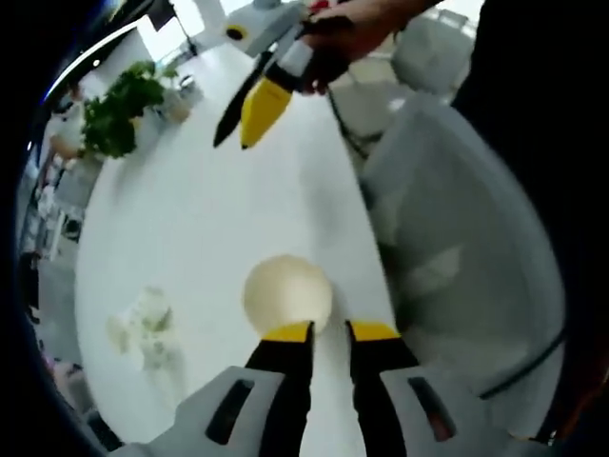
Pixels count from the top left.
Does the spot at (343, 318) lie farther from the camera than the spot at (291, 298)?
yes

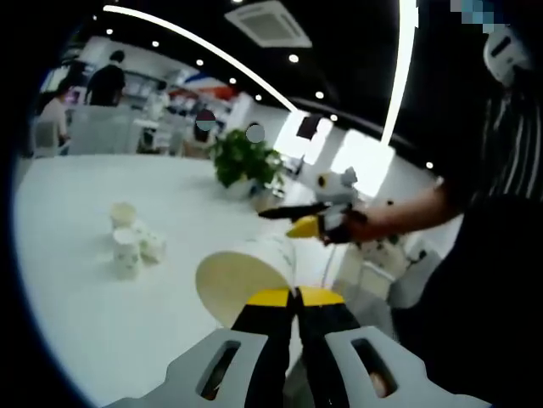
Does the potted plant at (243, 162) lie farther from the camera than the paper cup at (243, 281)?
yes

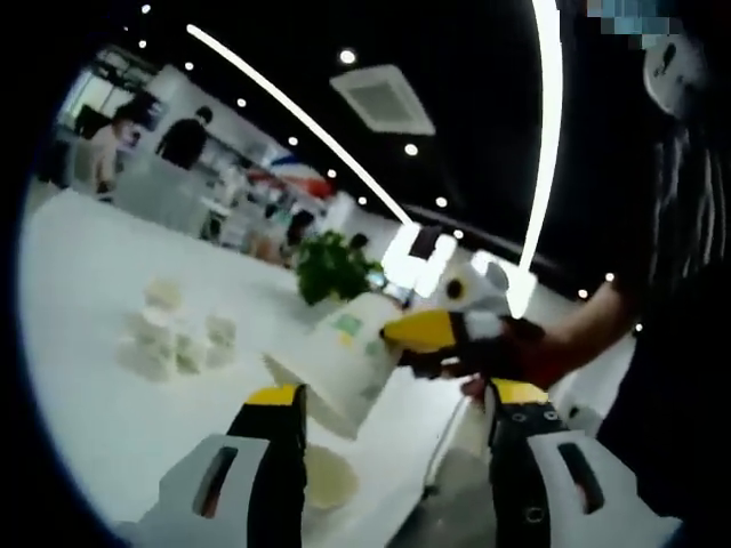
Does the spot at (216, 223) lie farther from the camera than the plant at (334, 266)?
yes

